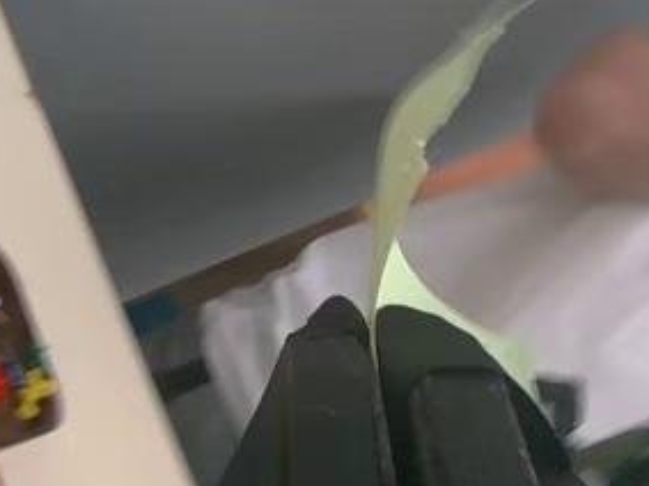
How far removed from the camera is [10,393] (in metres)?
0.352

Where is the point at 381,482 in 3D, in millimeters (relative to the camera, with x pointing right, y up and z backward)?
(4, -18, -67)

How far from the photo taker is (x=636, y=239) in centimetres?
70.5

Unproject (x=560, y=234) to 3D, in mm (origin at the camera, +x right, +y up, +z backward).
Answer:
(187, 6, -727)

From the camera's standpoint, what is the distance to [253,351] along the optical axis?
2.493 ft

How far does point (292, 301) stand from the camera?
0.769 m

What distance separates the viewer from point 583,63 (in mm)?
737

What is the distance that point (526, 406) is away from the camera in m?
0.077

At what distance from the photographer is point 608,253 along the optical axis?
705 millimetres

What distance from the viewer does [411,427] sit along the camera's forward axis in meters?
0.072

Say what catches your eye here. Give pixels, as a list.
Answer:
- note (407,136)
